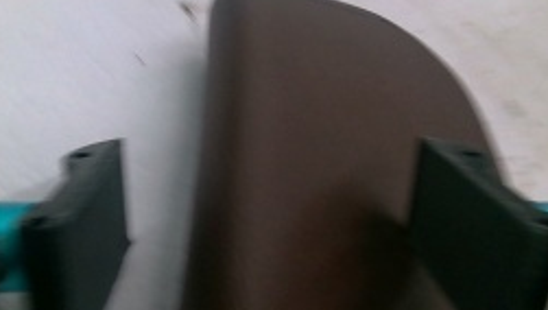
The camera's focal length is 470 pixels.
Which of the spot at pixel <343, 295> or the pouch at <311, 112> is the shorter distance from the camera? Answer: The spot at pixel <343, 295> sits closer.
